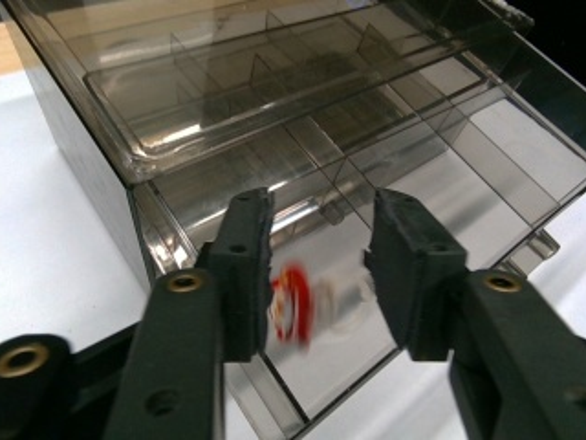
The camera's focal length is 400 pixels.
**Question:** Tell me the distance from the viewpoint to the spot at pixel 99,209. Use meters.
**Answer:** 0.20 m

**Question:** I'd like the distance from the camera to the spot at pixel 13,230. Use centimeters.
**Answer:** 21 cm

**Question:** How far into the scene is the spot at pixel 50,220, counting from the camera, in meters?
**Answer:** 0.21 m

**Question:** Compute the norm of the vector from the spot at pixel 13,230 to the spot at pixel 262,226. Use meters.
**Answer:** 0.18 m

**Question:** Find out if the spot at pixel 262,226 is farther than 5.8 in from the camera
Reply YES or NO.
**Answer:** NO

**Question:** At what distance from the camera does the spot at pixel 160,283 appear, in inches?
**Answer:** 3 in

